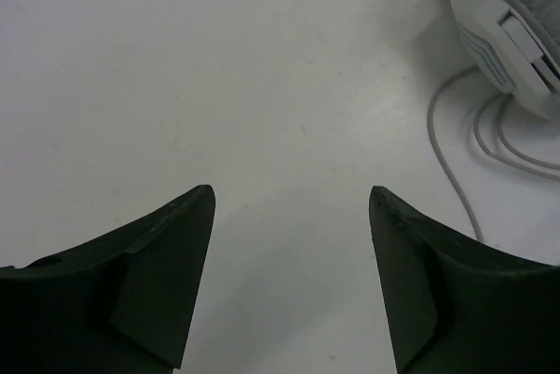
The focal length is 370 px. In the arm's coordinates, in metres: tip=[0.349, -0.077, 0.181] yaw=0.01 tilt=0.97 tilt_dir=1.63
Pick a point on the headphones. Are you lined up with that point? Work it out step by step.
Headphones: pixel (523, 39)
Going straight down, the gripper lands at: (314, 187)
Gap right in the picture ≈ 0.135 m
Gap up in the picture ≈ 0.090 m
Picture right, in the arm's axes = (cos(yaw), sin(yaw)) = (cos(0.01), sin(0.01)) = (1.000, 0.010)
Picture up, in the arm's axes = (-sin(yaw), cos(yaw)) = (-0.010, 1.000)
Move = gap right × picture right + gap up × picture up = 0.135 × (1.000, 0.010) + 0.090 × (-0.010, 1.000) = (0.134, 0.091) m
New position = tip + move = (0.349, -0.077) + (0.134, 0.091) = (0.483, 0.014) m
Length of the move = √(0.134² + 0.091²) = 0.162 m
Lined up (within 0.02 m)? 0.162 ≥ 0.02, so no
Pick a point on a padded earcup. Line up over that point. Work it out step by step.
Padded earcup: pixel (542, 10)
Going straight down, the gripper lands at: (314, 187)
Gap right in the picture ≈ 0.141 m
Gap up in the picture ≈ 0.103 m
Picture right, in the arm's axes = (cos(yaw), sin(yaw)) = (cos(0.01), sin(0.01)) = (1.000, 0.010)
Picture up, in the arm's axes = (-sin(yaw), cos(yaw)) = (-0.010, 1.000)
Move = gap right × picture right + gap up × picture up = 0.141 × (1.000, 0.010) + 0.103 × (-0.010, 1.000) = (0.140, 0.104) m
New position = tip + move = (0.349, -0.077) + (0.140, 0.104) = (0.489, 0.027) m
Length of the move = √(0.140² + 0.104²) = 0.174 m
Lined up to begin with (within 0.02 m)? 0.174 ≥ 0.02, so no
